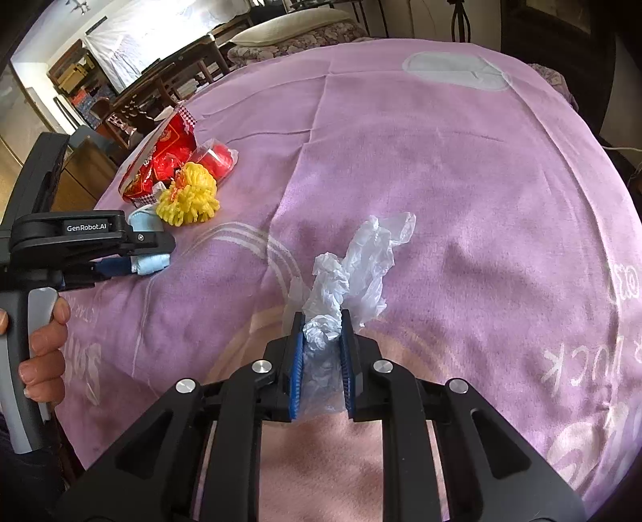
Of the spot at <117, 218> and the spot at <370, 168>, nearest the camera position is the spot at <117, 218>.
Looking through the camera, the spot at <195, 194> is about 16.5 cm away.
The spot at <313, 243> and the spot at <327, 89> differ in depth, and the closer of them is the spot at <313, 243>.
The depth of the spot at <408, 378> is 6.8 cm.
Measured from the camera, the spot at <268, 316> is 13.3 cm away.
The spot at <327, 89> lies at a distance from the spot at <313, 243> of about 22.3 cm.
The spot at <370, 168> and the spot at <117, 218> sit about 17.1 cm from each other.
